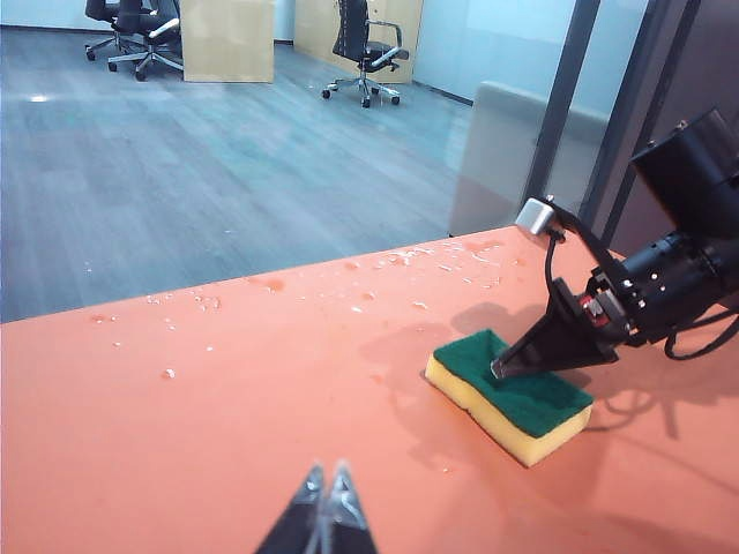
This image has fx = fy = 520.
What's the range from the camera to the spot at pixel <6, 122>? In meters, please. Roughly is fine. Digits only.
2.81
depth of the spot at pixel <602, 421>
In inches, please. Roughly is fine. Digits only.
16
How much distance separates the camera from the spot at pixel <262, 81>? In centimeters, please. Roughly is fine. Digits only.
434
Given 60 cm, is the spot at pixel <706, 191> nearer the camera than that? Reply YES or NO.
YES
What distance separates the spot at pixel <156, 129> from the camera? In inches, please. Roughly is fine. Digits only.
119
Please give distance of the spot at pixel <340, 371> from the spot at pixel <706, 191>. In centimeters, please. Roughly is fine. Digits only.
28
